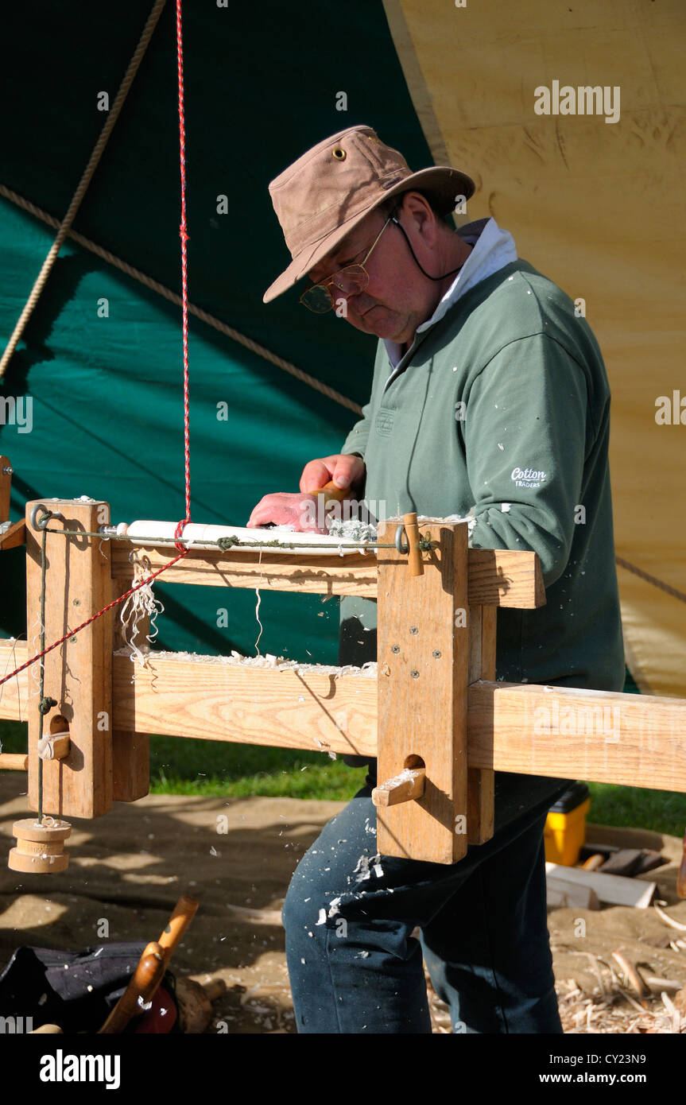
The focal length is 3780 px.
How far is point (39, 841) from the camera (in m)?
4.832
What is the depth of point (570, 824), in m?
7.370
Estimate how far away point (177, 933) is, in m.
5.703
